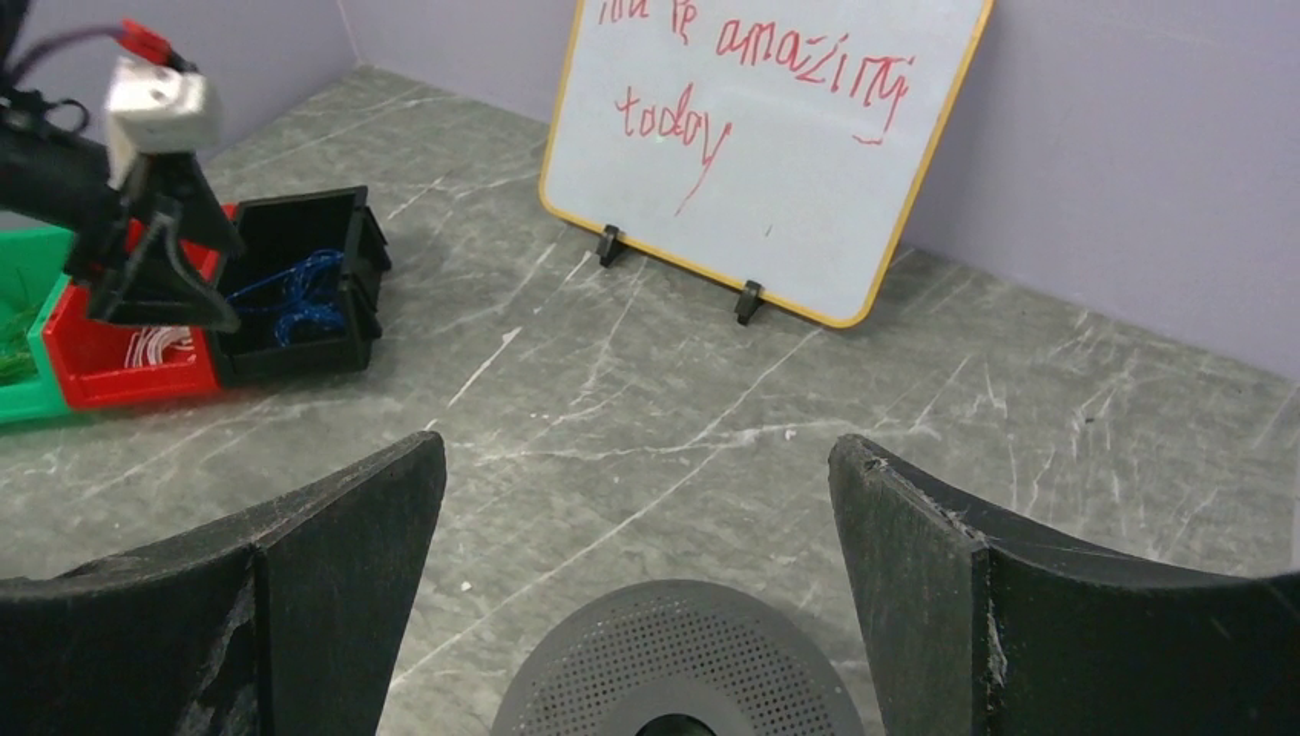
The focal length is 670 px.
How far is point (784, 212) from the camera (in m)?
0.564
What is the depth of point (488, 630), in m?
0.447
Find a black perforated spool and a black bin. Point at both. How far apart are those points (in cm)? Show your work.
Black perforated spool: pixel (679, 647), depth: about 37.2 cm
Black bin: pixel (318, 223), depth: about 63.7 cm
Difference across the image: about 45.1 cm
Depth difference = 63.7 - 37.2 = 26.5 cm
Distance = sqrt(difference across the image^2 + depth difference^2) = sqrt(45.1^2 + 26.5^2) = 52.3 cm
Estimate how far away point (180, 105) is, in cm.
36.9
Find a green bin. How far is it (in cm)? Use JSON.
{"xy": [34, 249], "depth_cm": 60.4}
